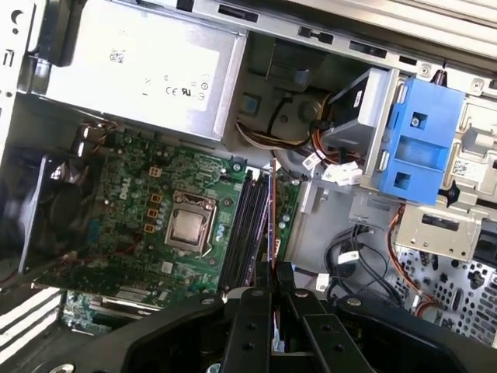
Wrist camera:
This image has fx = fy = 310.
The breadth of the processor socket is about 4.9 cm.
